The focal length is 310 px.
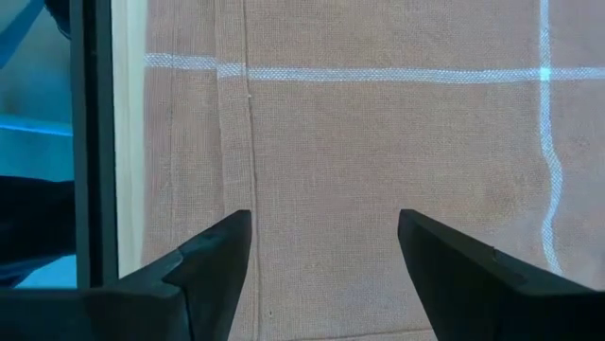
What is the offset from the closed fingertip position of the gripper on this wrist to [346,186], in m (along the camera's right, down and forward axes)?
(0.013, -0.010, 0.049)

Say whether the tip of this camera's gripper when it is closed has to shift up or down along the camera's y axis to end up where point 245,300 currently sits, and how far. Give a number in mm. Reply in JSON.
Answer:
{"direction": "down", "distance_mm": 48}

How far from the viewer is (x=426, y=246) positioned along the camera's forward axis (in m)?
0.087

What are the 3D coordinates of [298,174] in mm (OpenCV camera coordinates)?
(-2, 2, 157)

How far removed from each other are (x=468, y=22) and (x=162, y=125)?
0.168 m

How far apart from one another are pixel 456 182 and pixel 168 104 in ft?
0.504

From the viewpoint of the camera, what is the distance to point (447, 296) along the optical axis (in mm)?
79

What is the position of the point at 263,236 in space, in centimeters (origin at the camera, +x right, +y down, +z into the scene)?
(-1.9, 3.4, 15.6)

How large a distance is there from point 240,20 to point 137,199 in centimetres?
10.3

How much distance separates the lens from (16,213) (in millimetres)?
350

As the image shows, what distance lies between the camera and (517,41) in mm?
164

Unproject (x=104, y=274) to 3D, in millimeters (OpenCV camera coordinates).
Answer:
(-98, 52, 150)

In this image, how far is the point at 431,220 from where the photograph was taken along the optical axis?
0.094 meters

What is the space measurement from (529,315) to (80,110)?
18.5 centimetres

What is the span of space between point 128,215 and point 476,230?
18.1cm

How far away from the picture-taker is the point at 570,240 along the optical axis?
0.548ft

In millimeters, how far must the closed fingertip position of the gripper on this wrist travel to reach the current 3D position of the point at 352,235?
54

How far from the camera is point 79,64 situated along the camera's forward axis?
14.8cm

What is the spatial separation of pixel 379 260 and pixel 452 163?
6.4 centimetres

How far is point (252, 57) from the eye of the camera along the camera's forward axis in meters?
0.154

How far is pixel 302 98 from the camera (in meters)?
0.156

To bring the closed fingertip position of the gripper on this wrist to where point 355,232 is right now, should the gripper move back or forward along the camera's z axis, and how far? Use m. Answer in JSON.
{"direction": "forward", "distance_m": 0.050}
